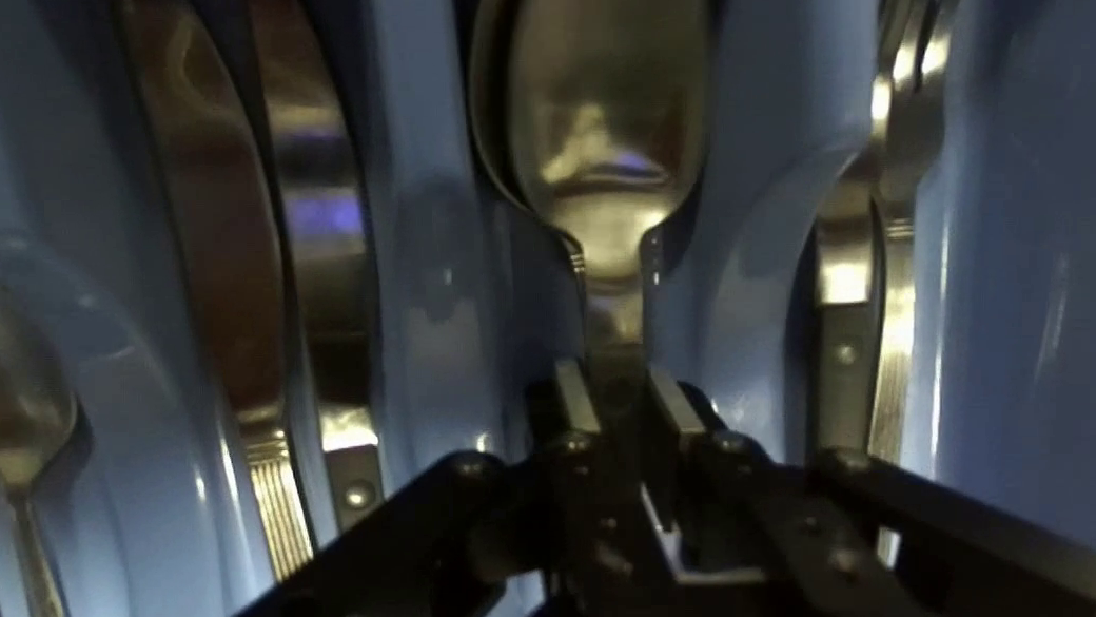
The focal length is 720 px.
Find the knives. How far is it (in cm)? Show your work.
Pixel: (219, 223)
Endpoints: (184, 270), (281, 246)
Span in pixels = √((281 - 184)² + (270 - 246)²) = 100 px
Real span ≈ 2.0 cm
Depth = focal length · real span / span in pixels = 720 · 2.0 / 100 = 14.4 cm
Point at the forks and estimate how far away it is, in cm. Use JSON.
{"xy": [909, 158], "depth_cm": 16.0}
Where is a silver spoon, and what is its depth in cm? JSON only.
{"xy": [611, 95], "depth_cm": 13.4}
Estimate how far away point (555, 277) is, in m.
0.159
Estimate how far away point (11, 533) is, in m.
0.161
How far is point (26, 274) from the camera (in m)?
0.122
